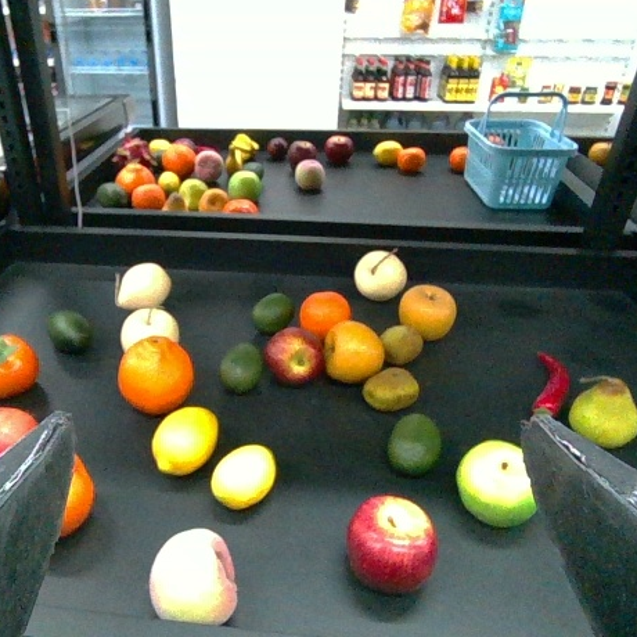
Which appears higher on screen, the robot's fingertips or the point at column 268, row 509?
In the image, the robot's fingertips appear higher than the point at column 268, row 509.
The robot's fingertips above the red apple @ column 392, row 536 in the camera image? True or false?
True.
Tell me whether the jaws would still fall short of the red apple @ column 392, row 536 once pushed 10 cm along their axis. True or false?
true
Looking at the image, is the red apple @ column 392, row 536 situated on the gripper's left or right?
For the red apple @ column 392, row 536, it's right.
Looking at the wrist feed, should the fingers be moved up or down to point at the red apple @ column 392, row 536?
Shift down, then it points at the red apple @ column 392, row 536.
